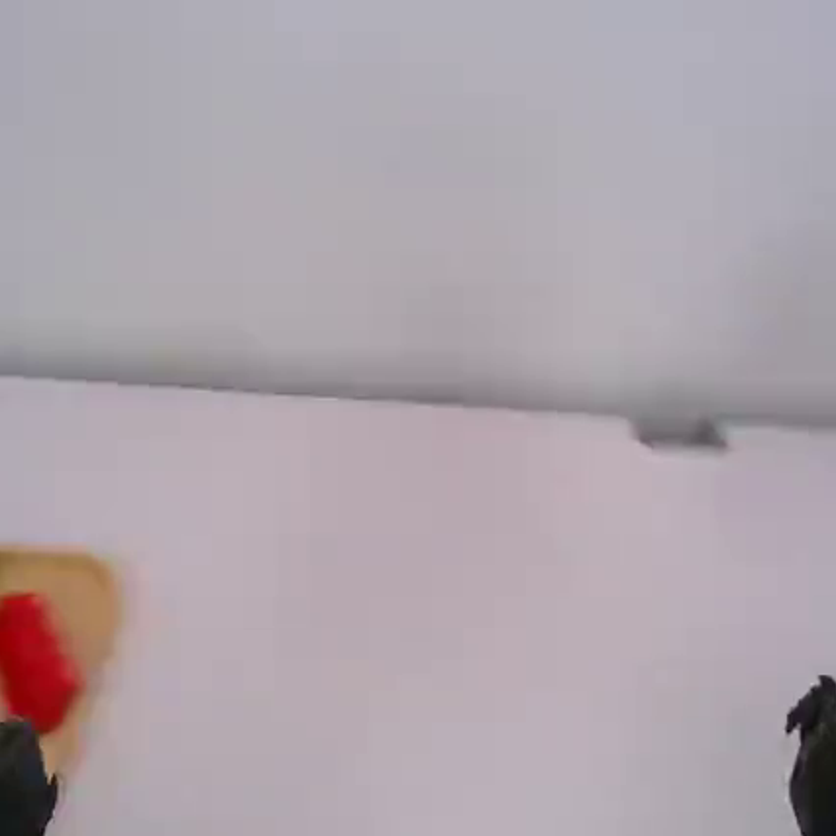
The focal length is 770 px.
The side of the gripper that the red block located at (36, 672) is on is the left.
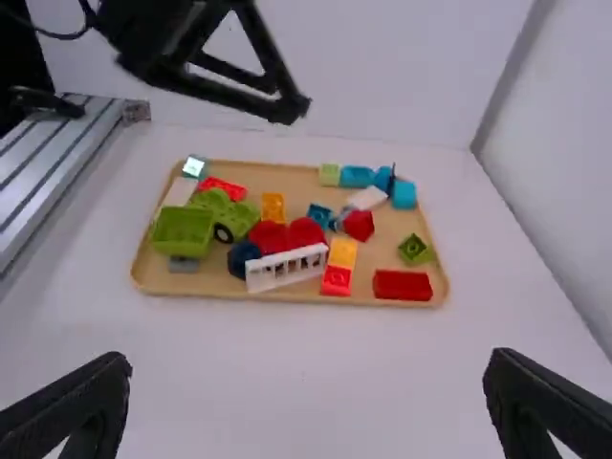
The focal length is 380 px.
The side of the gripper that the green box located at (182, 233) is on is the left.
